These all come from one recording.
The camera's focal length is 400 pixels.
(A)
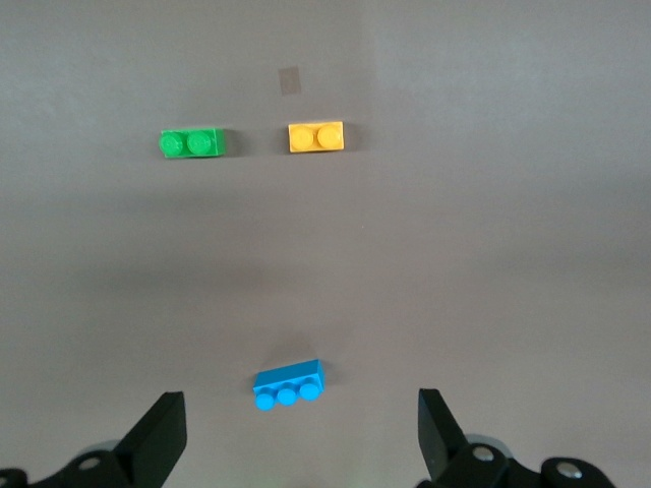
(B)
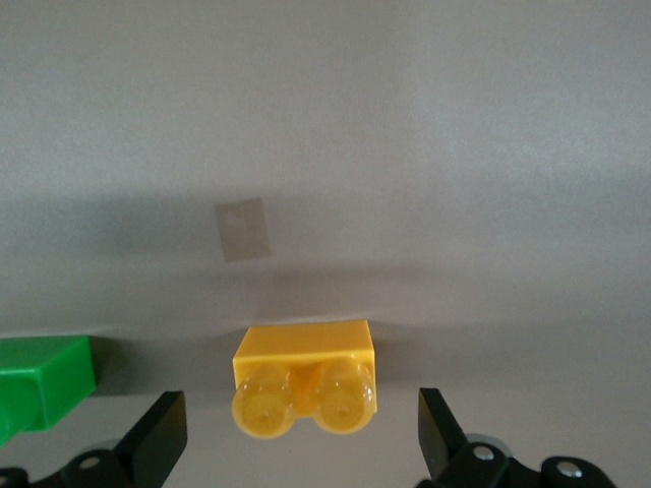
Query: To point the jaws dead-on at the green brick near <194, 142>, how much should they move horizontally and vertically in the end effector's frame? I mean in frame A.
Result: Left 14.2 centimetres, then up 15.6 centimetres
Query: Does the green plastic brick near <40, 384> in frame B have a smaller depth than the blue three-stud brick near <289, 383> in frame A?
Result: Yes
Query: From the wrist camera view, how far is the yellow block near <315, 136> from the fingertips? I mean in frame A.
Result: 34.8 centimetres
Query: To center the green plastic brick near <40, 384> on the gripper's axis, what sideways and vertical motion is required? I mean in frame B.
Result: Left 11.8 centimetres, then up 0.1 centimetres
